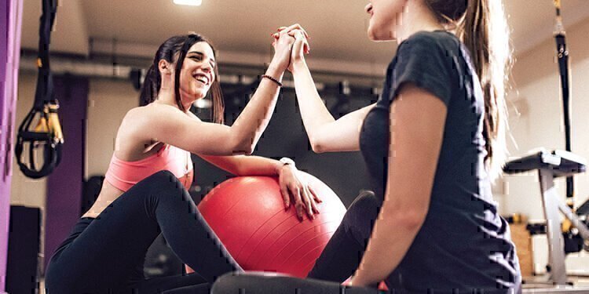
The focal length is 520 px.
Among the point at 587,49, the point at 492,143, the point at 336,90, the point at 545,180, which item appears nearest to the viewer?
the point at 492,143

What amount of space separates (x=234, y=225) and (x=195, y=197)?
5.31 m

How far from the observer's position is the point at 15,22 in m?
2.10

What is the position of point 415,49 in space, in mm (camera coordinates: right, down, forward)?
(208, -167, 897)

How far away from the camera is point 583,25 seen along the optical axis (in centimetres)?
677

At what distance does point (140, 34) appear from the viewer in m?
7.37

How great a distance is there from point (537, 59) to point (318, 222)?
275 inches

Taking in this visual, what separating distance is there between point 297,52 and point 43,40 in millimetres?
1173

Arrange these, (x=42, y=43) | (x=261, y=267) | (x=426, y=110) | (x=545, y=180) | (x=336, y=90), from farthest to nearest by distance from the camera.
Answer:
1. (x=336, y=90)
2. (x=545, y=180)
3. (x=42, y=43)
4. (x=261, y=267)
5. (x=426, y=110)

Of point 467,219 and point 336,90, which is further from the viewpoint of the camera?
point 336,90

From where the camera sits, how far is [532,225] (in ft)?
20.8

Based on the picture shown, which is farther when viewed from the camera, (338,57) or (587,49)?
(338,57)

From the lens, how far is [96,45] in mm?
7648

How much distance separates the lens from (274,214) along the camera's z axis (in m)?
1.75

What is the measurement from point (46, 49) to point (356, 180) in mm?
6046

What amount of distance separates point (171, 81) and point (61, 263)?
2.54 feet

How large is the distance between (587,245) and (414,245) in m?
3.83

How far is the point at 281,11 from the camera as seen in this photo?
654 cm

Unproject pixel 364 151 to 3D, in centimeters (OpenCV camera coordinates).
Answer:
(13, 1, 96)

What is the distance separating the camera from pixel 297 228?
1.74 m

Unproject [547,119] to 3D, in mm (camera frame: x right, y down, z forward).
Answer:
(3507, -381, 7262)

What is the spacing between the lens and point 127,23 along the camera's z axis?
22.7 ft

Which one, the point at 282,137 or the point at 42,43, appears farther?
the point at 282,137
